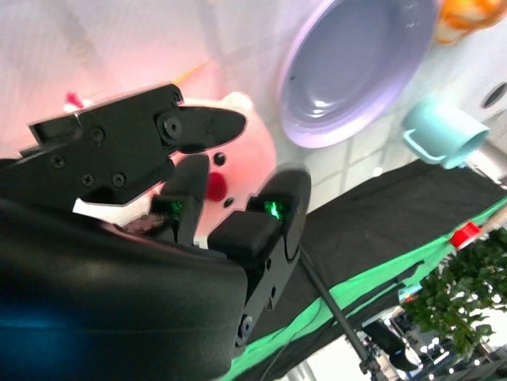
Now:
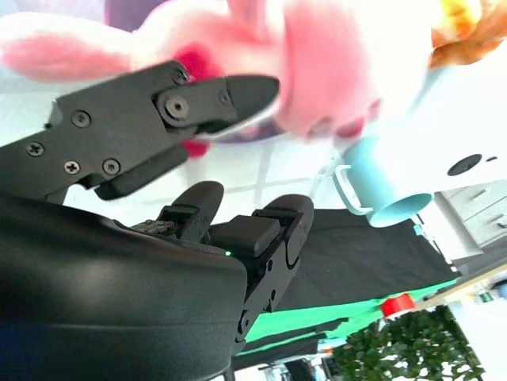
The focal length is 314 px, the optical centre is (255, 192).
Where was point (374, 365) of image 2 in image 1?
[446, 306]
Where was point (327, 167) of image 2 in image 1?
[392, 137]
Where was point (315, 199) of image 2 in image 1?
[384, 165]
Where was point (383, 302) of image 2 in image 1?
[451, 236]
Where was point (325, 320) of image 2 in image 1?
[405, 267]
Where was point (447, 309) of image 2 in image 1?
[502, 232]
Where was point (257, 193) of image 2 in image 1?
[344, 175]
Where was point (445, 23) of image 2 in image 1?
[474, 11]
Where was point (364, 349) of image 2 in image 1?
[432, 294]
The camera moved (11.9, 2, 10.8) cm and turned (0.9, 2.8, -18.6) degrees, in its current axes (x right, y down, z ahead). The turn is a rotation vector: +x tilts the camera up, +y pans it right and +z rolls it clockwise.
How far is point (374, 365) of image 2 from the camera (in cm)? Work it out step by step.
Same point in image 1: (446, 306)
Lens distortion: small
Without the rotation = (446, 306) rotated by (-0.9, -2.8, 18.6) degrees = (381, 360)
Shift in x = 381 - 374 = 7 px, too small to triangulate
Depth ~ 299.5 cm
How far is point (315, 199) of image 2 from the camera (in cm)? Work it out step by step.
Same point in image 1: (384, 165)
Lens distortion: small
Without the rotation = (384, 165) rotated by (-0.9, -2.8, 18.6) degrees = (368, 210)
Shift in x = 368 - 315 = 53 px
Pixels from centre = 368 - 255 = 113 px
Depth = (focal length * move right - pixels from centre * move ahead) / shift = (314 * 11.9 - 113 * 10.8) / 53 = (3736.6 - 1220.4) / 53 = 2516.2 / 53 = 47.5 cm
